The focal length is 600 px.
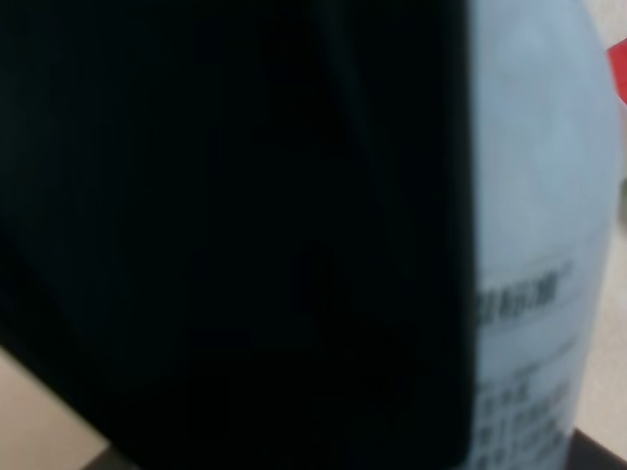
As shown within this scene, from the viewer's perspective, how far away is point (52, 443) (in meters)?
0.30

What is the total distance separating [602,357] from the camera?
327mm

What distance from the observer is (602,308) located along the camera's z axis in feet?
1.10

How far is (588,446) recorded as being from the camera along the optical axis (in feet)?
0.33

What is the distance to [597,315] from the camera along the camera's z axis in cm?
33.2

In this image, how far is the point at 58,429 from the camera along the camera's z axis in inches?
11.95

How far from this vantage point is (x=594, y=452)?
3.85 inches
